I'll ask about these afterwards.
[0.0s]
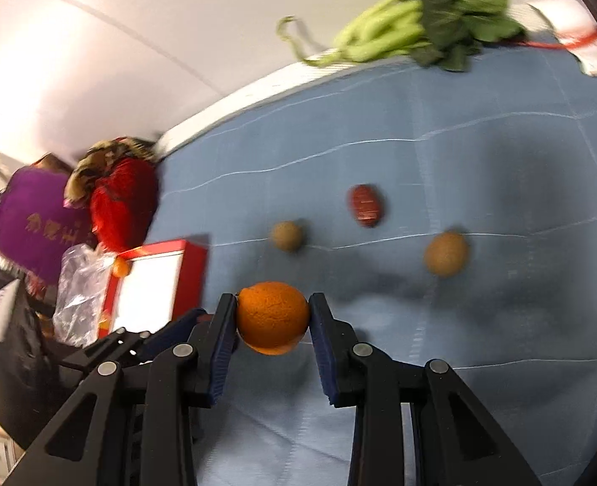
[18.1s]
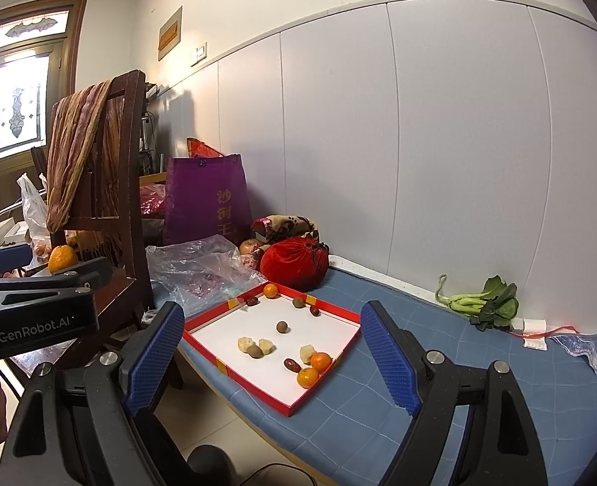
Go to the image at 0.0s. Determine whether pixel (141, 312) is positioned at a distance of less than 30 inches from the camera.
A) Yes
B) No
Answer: A)
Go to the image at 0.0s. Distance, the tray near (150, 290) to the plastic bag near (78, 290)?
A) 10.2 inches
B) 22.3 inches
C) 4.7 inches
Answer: A)
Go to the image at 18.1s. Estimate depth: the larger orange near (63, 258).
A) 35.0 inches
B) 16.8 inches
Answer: B)
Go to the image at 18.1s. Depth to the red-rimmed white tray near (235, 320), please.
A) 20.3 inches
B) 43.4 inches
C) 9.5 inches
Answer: A)
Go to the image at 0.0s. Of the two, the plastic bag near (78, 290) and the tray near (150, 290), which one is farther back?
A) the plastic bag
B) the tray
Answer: A)
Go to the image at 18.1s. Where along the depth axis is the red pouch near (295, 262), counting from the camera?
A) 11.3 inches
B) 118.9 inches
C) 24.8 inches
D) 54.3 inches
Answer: C)
